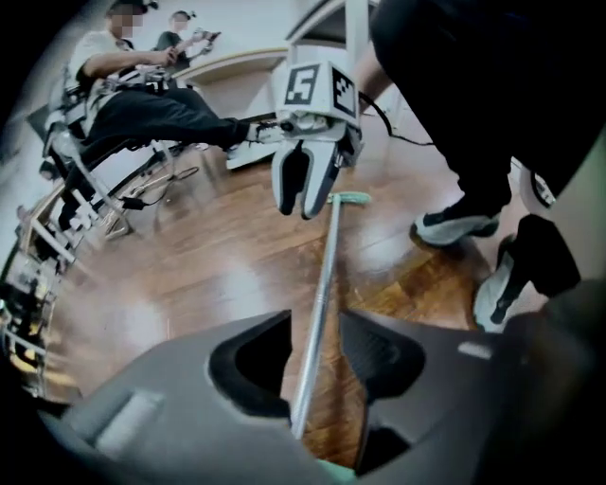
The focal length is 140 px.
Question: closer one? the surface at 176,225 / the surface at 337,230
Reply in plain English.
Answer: It looks like the surface at 337,230 is nearer.

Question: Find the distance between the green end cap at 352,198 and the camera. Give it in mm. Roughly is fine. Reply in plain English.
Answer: It's 413 mm away.

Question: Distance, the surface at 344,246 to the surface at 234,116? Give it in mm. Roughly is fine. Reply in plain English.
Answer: Looks like 2176 mm.

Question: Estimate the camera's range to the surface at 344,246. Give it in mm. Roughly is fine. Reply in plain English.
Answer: Somewhere near 326 mm.

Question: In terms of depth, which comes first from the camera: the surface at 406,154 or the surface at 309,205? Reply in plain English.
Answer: I'd say the surface at 309,205.

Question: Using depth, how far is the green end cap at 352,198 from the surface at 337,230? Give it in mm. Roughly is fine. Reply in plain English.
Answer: My estimate is 136 mm.

